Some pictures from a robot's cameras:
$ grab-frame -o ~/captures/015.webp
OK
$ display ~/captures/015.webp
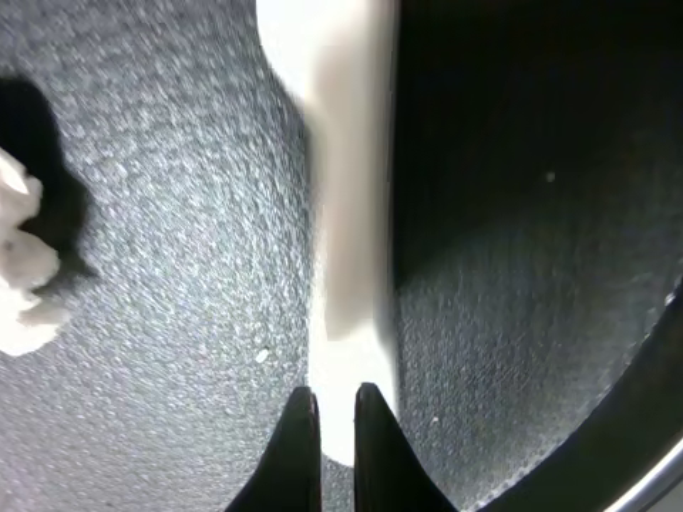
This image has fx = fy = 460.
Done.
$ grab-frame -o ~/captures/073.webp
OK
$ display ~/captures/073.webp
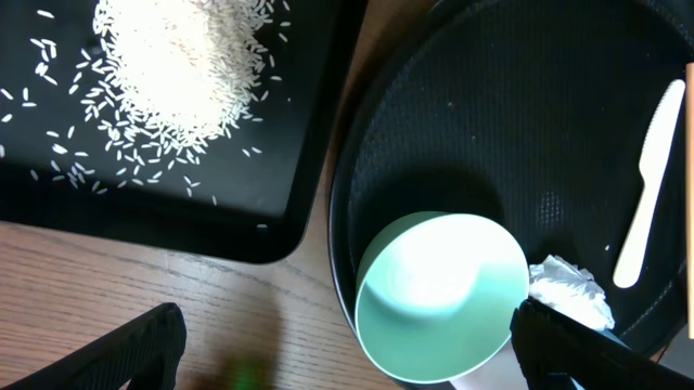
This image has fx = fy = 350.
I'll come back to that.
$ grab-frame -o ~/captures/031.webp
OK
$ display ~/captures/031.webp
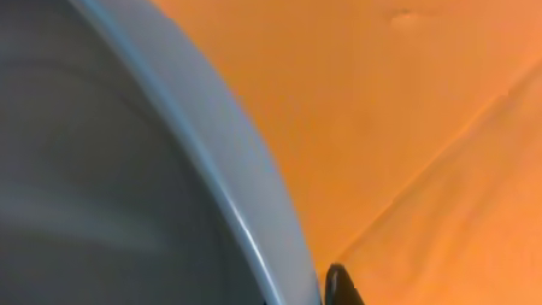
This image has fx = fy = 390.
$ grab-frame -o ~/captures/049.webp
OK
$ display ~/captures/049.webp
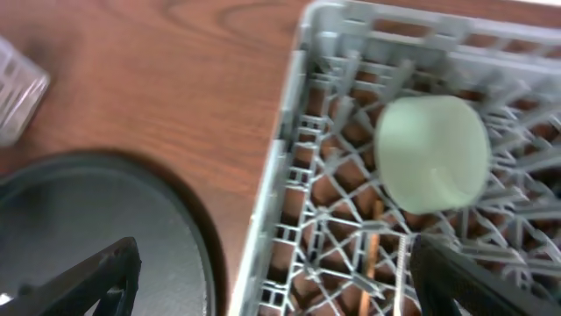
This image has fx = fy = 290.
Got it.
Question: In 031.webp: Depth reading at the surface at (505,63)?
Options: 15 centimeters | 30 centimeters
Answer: 30 centimeters

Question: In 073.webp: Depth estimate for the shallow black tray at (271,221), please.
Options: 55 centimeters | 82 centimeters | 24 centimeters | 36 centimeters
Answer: 24 centimeters

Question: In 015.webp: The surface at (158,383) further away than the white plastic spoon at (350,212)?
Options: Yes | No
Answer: Yes

